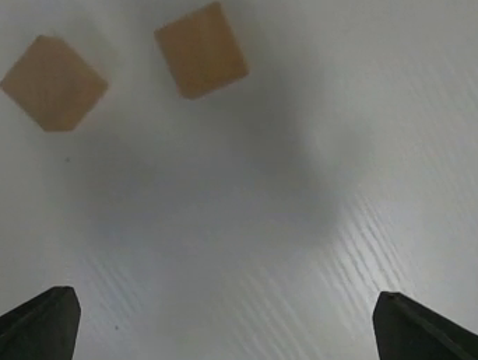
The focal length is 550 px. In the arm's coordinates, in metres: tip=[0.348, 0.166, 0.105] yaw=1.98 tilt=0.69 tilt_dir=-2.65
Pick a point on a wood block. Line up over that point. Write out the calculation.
Wood block: at (203, 55)
Where the gripper would land: (240, 234)
Error right in the image ~ -0.013 m
Error up in the image ~ 0.080 m
Image right, in the arm's axes = (cos(yaw), sin(yaw)) = (cos(1.98), sin(1.98)) = (-0.398, 0.917)
Image up, in the arm's axes = (-sin(yaw), cos(yaw)) = (-0.917, -0.398)
Move = error right * image right + error up * image up = -0.013 * (-0.398, 0.917) + 0.080 * (-0.917, -0.398) = (-0.068, -0.044) m
New position = tip + move = (0.348, 0.166) + (-0.068, -0.044) = (0.280, 0.122) m
Length of the move = sqrt((-0.068)**2 + (-0.044)**2) = 0.081 m
Lined up before moving (within 0.02 m)? 0.081 >= 0.02, so no
